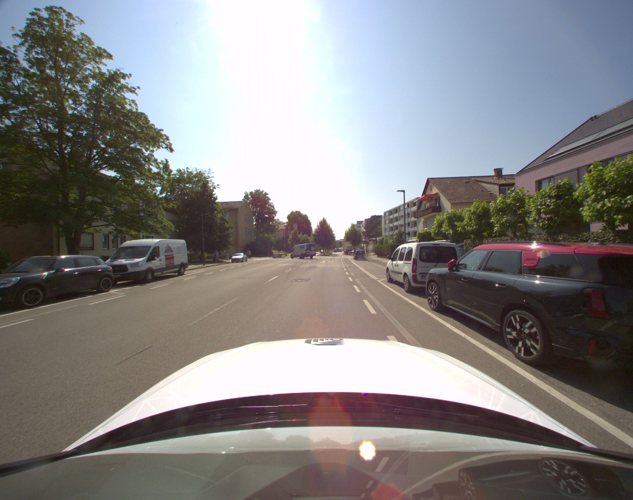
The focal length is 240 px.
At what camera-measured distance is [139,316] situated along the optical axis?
5731mm

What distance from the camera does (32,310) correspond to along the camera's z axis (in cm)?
668

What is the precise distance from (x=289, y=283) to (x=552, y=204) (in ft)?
33.8

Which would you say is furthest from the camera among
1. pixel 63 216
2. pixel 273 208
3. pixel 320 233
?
pixel 273 208

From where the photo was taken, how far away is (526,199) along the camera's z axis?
33.2 feet

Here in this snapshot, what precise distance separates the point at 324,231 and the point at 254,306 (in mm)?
54687

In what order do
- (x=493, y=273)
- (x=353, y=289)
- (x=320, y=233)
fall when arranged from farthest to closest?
(x=320, y=233), (x=353, y=289), (x=493, y=273)

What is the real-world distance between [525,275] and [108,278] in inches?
539

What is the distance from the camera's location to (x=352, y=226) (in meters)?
61.4

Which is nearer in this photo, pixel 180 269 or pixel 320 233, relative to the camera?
pixel 180 269

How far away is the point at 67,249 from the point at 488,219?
28.4 meters

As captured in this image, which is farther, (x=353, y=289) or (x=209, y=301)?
(x=353, y=289)

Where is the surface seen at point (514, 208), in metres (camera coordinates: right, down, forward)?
(8.24, -1.69, 10.09)

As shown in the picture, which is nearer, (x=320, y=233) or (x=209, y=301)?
(x=209, y=301)

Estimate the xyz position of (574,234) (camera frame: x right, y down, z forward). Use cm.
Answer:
(808, -45, 756)

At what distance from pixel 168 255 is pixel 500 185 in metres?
35.5

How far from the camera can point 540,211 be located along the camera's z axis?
858 cm

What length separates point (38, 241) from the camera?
18.3 m

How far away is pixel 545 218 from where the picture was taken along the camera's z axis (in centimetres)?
867

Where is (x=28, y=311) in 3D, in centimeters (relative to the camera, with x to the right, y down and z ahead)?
(-823, 174, 668)

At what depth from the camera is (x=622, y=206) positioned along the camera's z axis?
5.99m

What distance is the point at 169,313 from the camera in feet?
19.6

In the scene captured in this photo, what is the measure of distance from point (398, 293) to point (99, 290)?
460 inches
